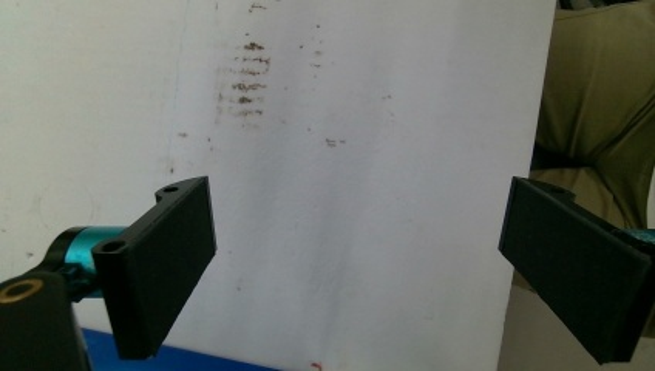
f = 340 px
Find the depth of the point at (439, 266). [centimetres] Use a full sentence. Seen from the camera, the point at (439, 266) lies at a depth of 26.9 cm.
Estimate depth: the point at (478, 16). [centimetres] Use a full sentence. From the viewpoint of this photo, the point at (478, 16) is 26.3 cm away.
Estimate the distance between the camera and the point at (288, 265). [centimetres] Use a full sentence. The point at (288, 265) is at a depth of 27.5 cm.
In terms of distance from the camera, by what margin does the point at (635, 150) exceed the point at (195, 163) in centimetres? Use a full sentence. The camera's distance to the point at (635, 150) is greater than its distance to the point at (195, 163) by 9.0 cm.
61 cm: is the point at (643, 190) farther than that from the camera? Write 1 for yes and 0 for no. 0
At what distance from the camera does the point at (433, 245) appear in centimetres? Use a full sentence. Looking through the camera, the point at (433, 245) is about 26.9 cm away.
